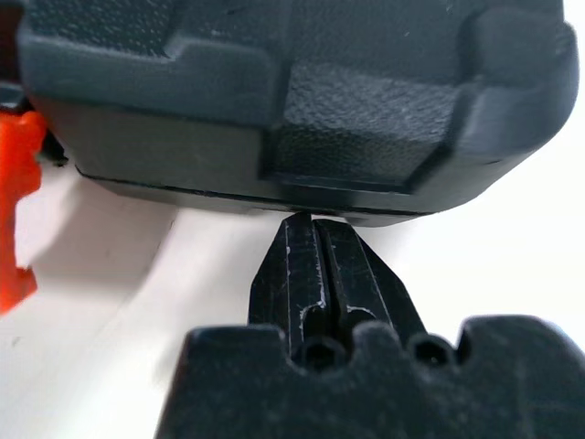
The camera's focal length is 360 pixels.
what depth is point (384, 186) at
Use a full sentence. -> Along the camera's viewing axis, point (384, 186) is 6.6 centimetres out.
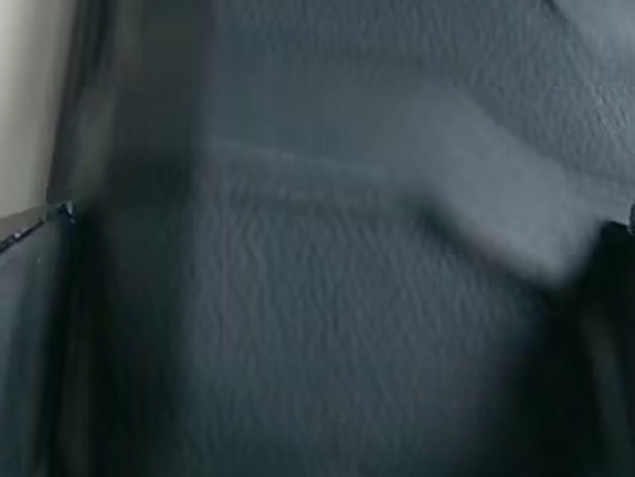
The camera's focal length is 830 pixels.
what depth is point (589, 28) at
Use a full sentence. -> Along the camera's viewing axis, point (589, 28) is 10.9 centimetres out.
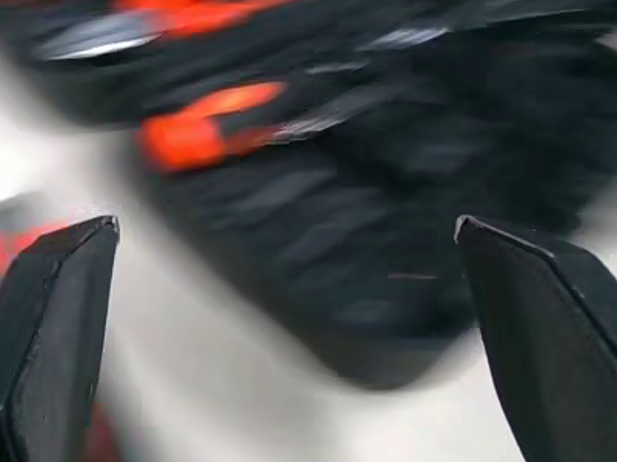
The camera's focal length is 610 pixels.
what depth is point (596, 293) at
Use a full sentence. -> Along the camera's viewing axis, point (596, 293) is 7.6 centimetres out.
